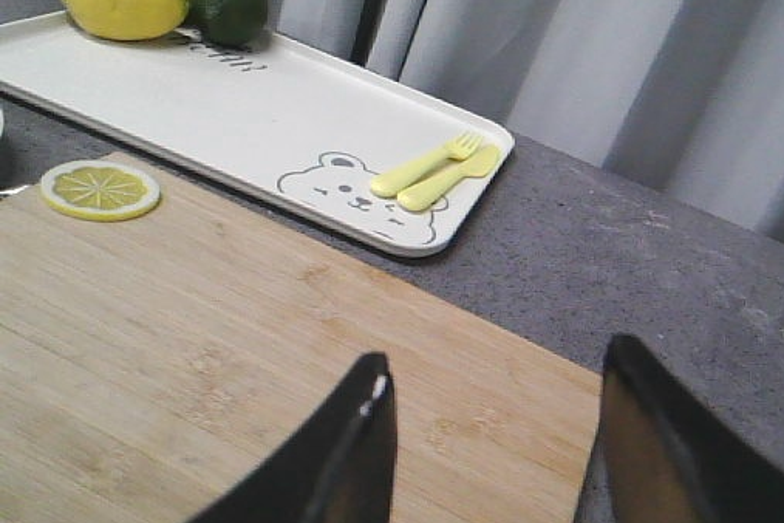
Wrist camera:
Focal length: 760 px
(1) how far forward must the claw go to be level with the wooden board @ (173,338)
Solution: approx. 0.20 metres
(2) Where does the wooden board @ (173,338) sit laterally compared with the fingertips?
Solution: 0.15 metres to the left
